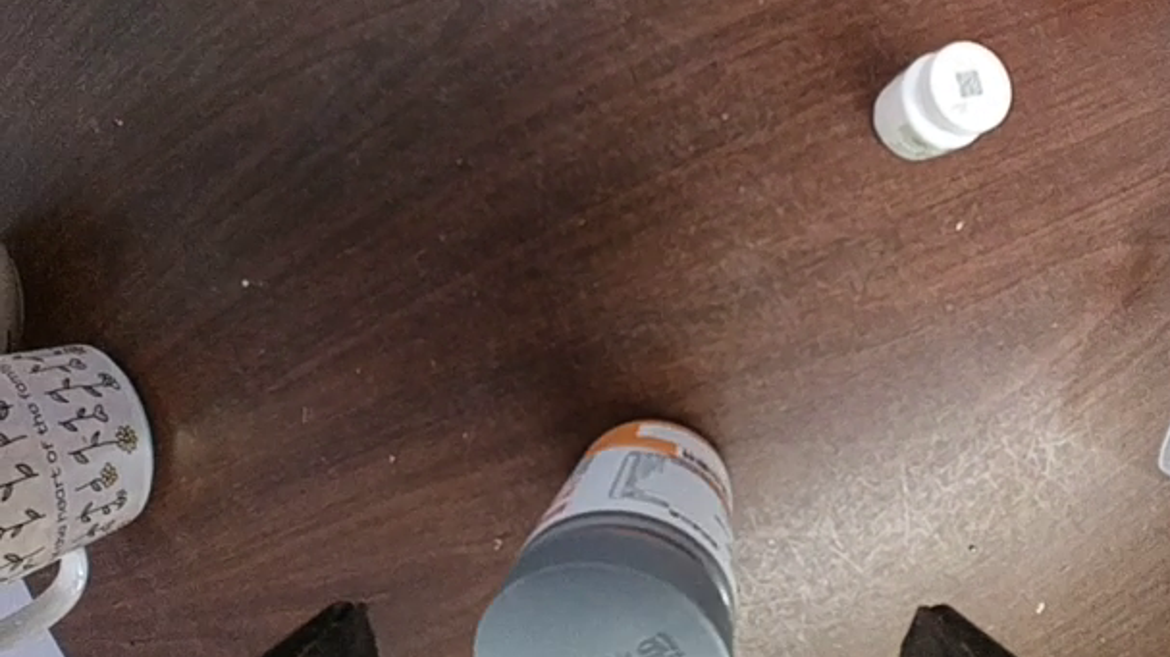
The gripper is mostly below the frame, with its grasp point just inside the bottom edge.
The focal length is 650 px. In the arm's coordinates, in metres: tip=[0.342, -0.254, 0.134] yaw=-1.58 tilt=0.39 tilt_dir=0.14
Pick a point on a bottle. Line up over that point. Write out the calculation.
Bottle: pixel (949, 99)
Where the gripper would land: (646, 605)
Gap right in the picture ≈ 0.079 m
Gap up in the picture ≈ 0.110 m
Picture right, in the arm's axes = (cos(yaw), sin(yaw)) = (cos(-1.58), sin(-1.58)) = (-0.009, -1.000)
Picture up, in the arm's axes = (-sin(yaw), cos(yaw)) = (1.000, -0.009)
Move = gap right × picture right + gap up × picture up = 0.079 × (-0.009, -1.000) + 0.110 × (1.000, -0.009) = (0.109, -0.080) m
New position = tip + move = (0.342, -0.254) + (0.109, -0.080) = (0.451, -0.334) m
Length of the move = √(0.109² + (-0.080)²) = 0.135 m
Lined up to begin with (within 0.02 m)? 0.135 ≥ 0.02, so no
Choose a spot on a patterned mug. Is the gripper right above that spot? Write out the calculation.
Patterned mug: pixel (74, 430)
Where the gripper would land: (646, 605)
Gap right in the picture ≈ -0.223 m
Gap up in the picture ≈ 0.005 m
Picture right, in the arm's axes = (cos(yaw), sin(yaw)) = (cos(-1.58), sin(-1.58)) = (-0.009, -1.000)
Picture up, in the arm's axes = (-sin(yaw), cos(yaw)) = (1.000, -0.009)
Move = gap right × picture right + gap up × picture up = -0.223 × (-0.009, -1.000) + 0.005 × (1.000, -0.009) = (0.007, 0.223) m
New position = tip + move = (0.342, -0.254) + (0.007, 0.223) = (0.349, -0.031) m
Length of the move = √(0.007² + 0.223²) = 0.223 m
Lined up (within 0.02 m)? 0.223 ≥ 0.02, so no
